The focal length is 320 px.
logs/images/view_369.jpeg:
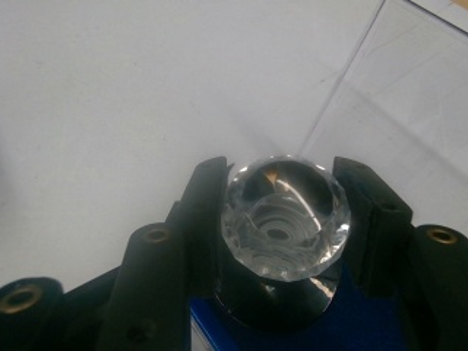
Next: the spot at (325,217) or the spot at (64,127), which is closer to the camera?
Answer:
spot at (325,217)
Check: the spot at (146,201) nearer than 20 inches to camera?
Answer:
Yes
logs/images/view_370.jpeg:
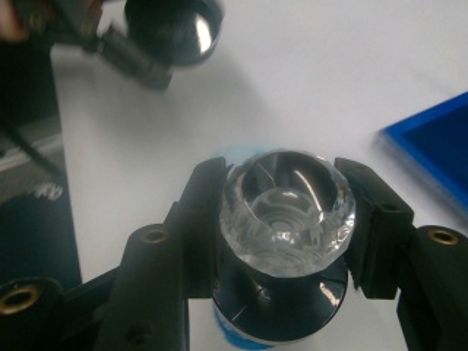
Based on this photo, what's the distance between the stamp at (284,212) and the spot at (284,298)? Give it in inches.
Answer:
1.1
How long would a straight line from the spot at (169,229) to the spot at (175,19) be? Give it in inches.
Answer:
6.0
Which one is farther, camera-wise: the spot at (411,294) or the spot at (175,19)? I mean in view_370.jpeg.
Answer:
spot at (175,19)
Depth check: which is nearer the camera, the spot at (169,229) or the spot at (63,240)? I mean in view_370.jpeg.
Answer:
spot at (169,229)
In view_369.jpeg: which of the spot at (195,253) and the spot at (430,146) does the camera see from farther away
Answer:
spot at (430,146)
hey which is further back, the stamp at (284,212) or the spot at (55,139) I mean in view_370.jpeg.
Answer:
spot at (55,139)
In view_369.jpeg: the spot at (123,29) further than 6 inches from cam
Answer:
Yes
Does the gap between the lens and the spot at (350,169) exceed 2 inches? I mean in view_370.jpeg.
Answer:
Yes
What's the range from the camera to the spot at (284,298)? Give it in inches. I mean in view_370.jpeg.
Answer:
3.5
